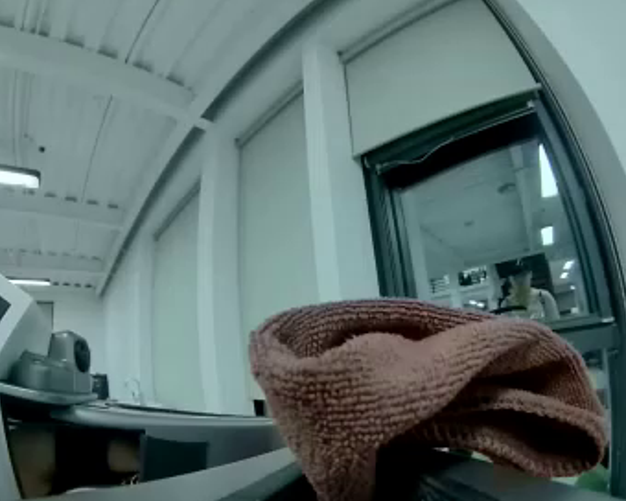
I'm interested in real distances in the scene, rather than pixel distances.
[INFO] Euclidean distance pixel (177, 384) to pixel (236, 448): 245cm
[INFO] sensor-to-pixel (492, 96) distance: 81cm
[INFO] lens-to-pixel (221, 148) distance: 188cm
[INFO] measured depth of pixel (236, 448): 10cm
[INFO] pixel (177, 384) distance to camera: 206cm
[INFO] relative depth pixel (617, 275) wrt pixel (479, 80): -38cm
